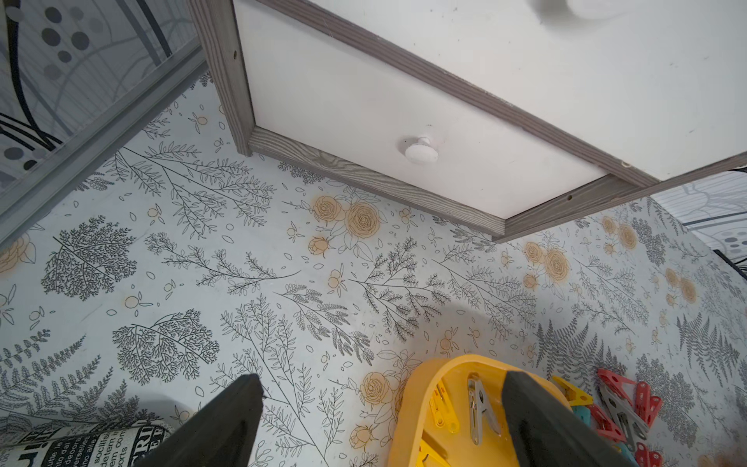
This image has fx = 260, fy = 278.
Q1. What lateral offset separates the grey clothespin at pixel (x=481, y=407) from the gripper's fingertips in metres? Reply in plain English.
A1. Just about 0.11m to the right.

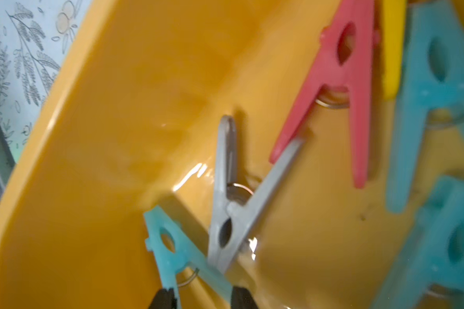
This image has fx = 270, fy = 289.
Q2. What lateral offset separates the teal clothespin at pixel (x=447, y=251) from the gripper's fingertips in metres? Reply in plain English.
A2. Just about 0.07m to the right.

